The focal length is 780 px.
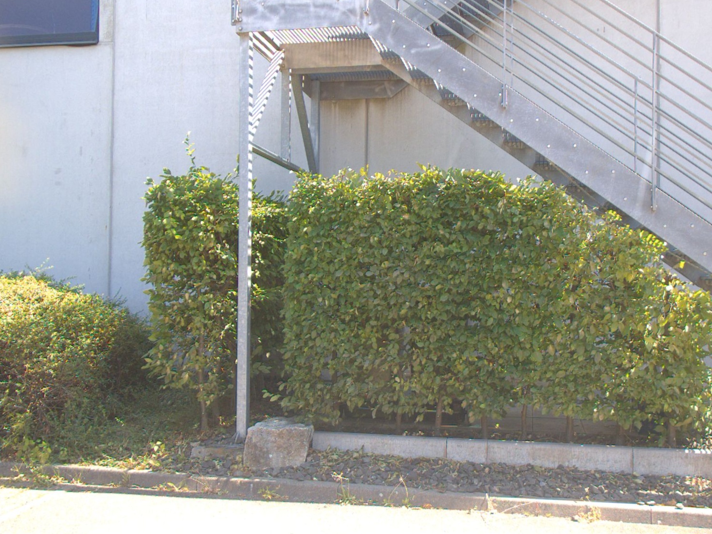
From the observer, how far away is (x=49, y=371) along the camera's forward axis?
233 inches

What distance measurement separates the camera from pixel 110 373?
278 inches

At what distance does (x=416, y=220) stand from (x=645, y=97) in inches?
95.3

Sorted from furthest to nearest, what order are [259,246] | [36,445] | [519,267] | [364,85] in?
[364,85], [259,246], [36,445], [519,267]

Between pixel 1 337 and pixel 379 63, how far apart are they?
12.2 ft

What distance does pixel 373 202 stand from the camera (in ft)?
18.5

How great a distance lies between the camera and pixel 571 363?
535 centimetres

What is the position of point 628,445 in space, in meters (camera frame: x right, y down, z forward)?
(1.98, 1.24, 5.57)

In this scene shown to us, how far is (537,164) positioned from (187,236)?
9.51 feet

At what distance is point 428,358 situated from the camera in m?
5.58

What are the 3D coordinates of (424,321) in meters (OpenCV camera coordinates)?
(0.52, 0.40, 5.89)

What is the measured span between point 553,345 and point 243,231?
243 cm

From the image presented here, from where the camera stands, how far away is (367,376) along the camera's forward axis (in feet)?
19.2

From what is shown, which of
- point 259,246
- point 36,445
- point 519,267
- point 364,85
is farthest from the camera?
point 364,85

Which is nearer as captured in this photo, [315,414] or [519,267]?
[519,267]

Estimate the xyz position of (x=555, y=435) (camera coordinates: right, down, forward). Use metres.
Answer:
(1.54, 1.24, 5.96)

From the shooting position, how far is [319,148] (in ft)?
26.1

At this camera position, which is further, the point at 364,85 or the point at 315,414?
the point at 364,85

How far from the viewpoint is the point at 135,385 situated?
23.7 ft

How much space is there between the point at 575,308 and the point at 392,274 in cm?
130

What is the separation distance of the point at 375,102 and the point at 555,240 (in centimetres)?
326

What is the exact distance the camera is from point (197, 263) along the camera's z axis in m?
5.97

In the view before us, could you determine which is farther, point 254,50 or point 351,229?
point 254,50
